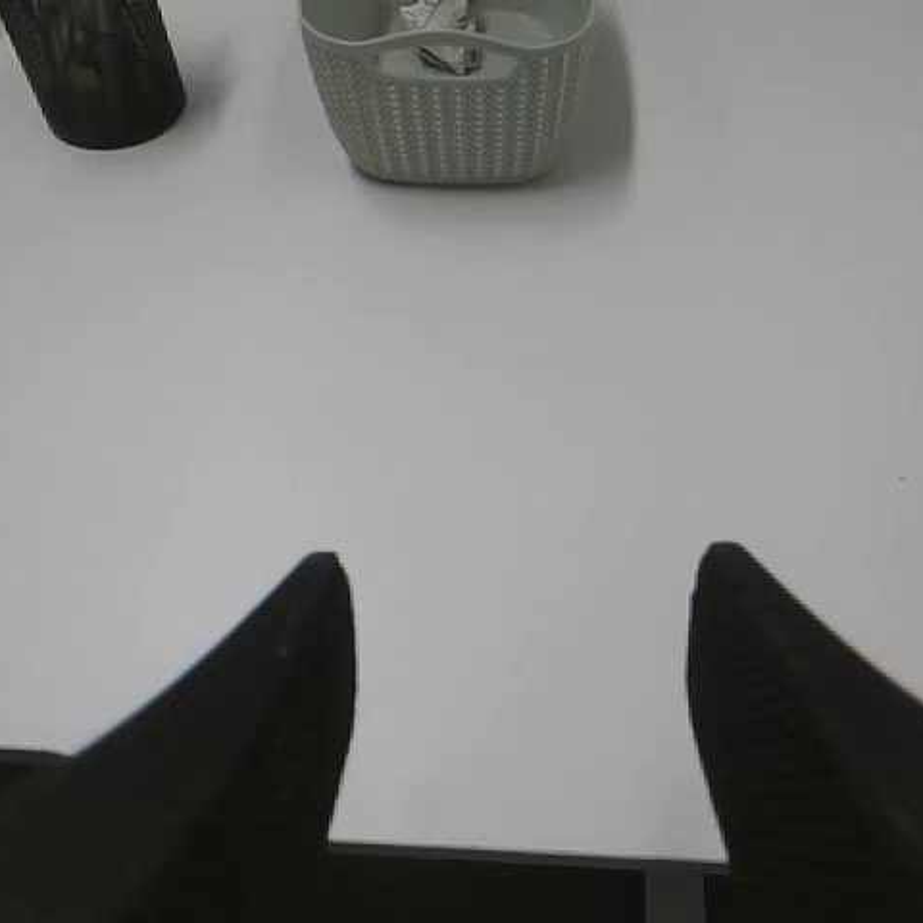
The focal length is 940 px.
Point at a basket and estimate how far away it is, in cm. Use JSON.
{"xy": [410, 124], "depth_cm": 46.9}
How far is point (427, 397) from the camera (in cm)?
42.5
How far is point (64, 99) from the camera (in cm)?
50.4
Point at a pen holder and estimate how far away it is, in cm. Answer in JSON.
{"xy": [99, 62], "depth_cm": 49.2}
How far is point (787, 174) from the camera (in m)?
0.521
